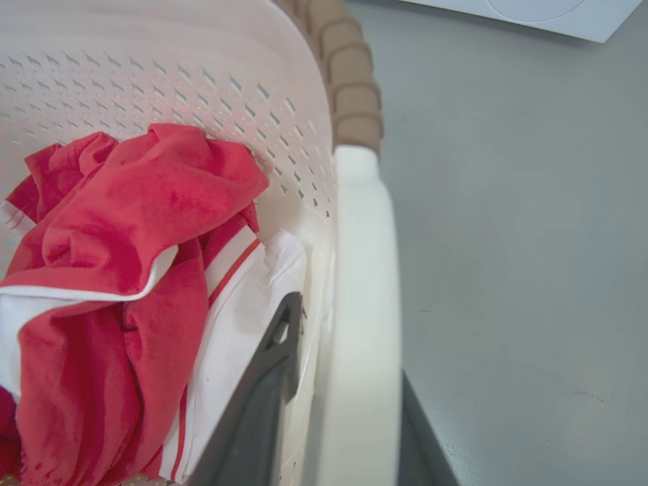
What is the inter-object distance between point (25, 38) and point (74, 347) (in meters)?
0.128

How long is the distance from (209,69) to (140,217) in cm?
6.1

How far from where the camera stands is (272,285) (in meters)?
0.162

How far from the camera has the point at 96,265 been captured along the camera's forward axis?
114 millimetres

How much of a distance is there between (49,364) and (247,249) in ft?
0.278

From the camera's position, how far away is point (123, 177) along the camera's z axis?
118 mm

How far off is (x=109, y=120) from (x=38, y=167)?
0.204 feet

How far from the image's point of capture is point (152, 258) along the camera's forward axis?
11.4 centimetres

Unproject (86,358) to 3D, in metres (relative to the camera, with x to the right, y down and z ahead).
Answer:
(-0.093, 0.045, 0.124)

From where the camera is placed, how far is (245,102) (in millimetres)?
129

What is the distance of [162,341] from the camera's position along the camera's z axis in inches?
5.14

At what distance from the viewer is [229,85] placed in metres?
0.125

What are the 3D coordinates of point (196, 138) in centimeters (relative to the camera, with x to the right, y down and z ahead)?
(-5.5, -4.5, 14.0)

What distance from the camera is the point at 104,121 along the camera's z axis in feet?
0.548

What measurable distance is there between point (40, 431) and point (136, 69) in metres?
0.144

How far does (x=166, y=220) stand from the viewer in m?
0.119

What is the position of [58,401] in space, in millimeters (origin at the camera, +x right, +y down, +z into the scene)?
(-98, 58, 115)

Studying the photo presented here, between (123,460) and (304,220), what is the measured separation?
0.134m
